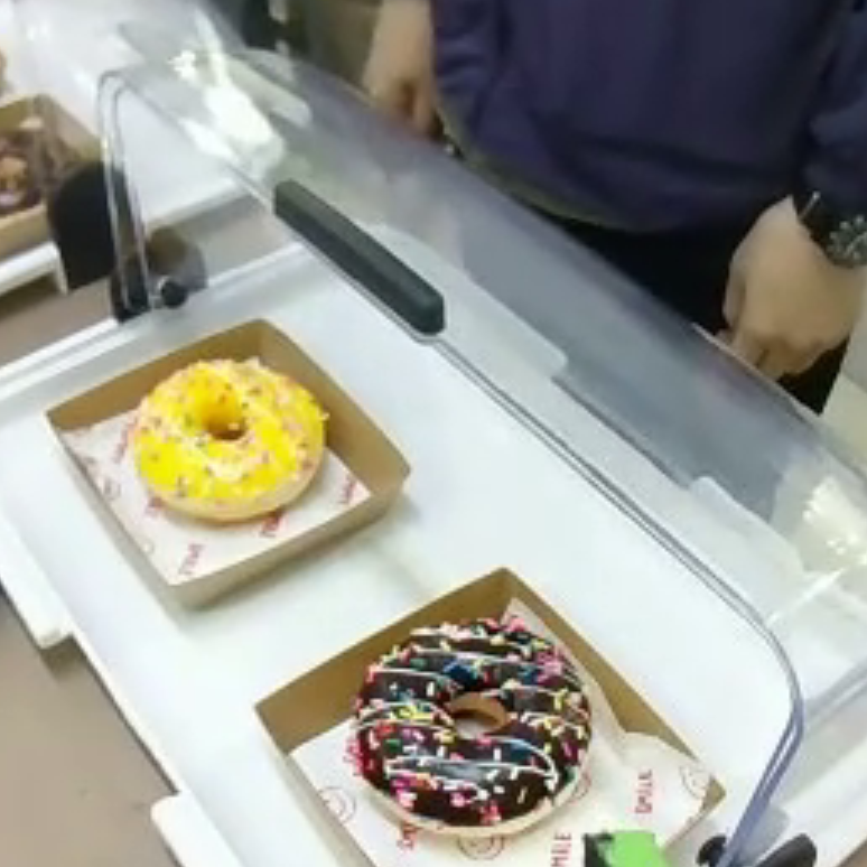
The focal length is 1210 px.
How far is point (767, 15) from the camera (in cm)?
63.0
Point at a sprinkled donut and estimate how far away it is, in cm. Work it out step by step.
Position in the image: (468, 717)
Edges: (354, 724), (589, 724)
Apparent span = 589 − 354 = 235 px
Actual span ≈ 9.1 cm
Depth = focal length × actual span ÷ apparent span = 1210 × 9.1 ÷ 235 = 46.9 cm
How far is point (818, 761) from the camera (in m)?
0.352
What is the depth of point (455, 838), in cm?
45.0
